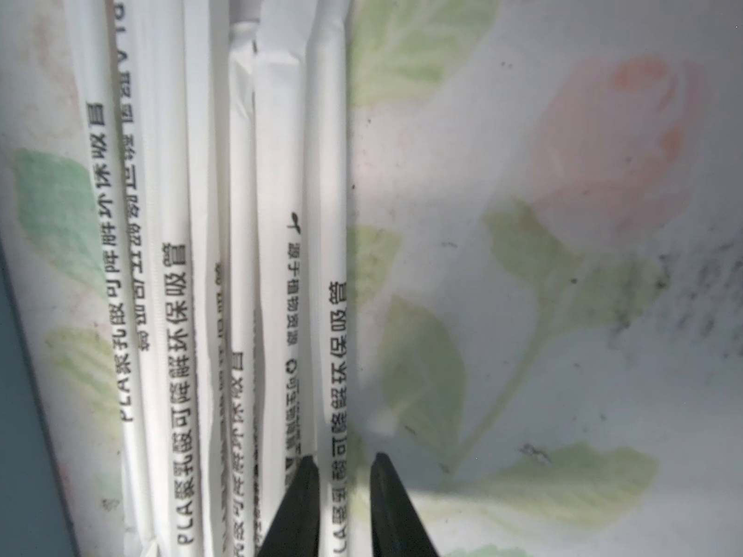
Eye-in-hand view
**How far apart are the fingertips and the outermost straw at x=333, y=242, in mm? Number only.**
63

